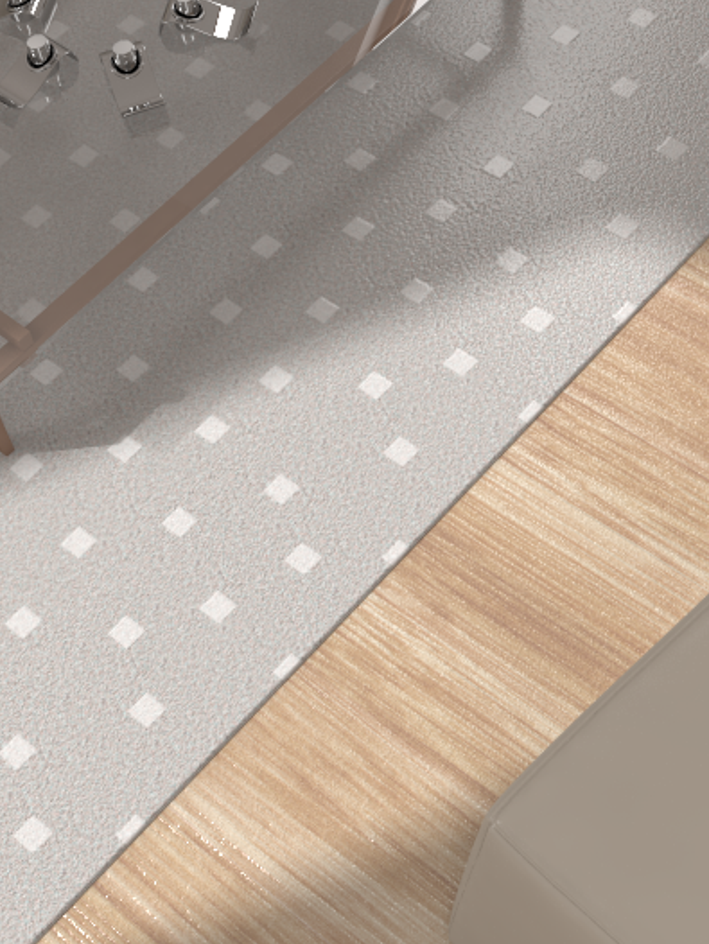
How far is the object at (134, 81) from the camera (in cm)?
228.9
